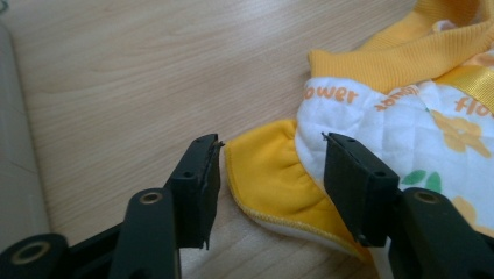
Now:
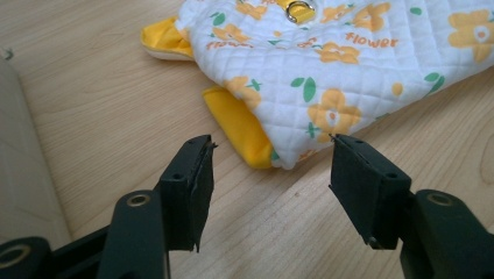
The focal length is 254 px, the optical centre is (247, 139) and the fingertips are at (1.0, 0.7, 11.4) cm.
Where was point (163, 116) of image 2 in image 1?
[192, 119]
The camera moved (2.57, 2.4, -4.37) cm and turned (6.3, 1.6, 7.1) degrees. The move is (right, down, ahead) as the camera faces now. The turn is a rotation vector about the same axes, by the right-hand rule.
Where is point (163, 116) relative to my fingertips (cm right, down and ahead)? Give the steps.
Same point in image 1: (192, 119)
Lens distortion: small
Without the rotation = (192, 119) rotated by (-6.3, -1.6, -7.1) degrees = (184, 154)
Disparity in y = 154 - 116 = 38 px
Pixels from centre = 154 - 139 = 15 px
Depth = (focal length · move down - pixels from centre · move ahead) / disparity = (254 · 2.4 - 15 · (-4.37)) / 38 = (609.6 - (-65.55)) / 38 = 675.15 / 38 = 17.8 cm
Right of the camera = (x - centre x) · depth / focal length = (163 - 247) · 17.8 / 254 = -5.9 cm
Down from the camera = (y - centre y) · depth / focal length = (116 - 139) · 17.8 / 254 = -1.6 cm
Offset = (right, down, depth) - fingertips = (-5.9, -1.6, 17.8) - (1.0, 0.7, 11.4) = (-6.9, -2.3, 6.4) cm
Would closing now pinch that exact spot? no
